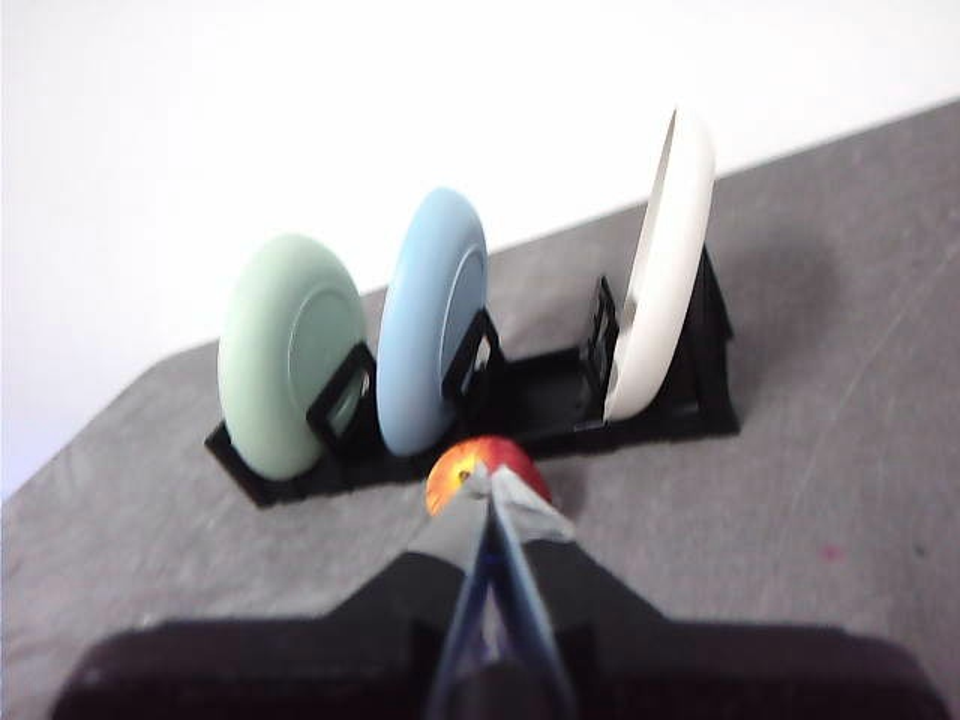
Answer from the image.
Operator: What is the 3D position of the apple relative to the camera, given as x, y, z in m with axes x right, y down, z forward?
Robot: (0.002, 0.054, 0.391)
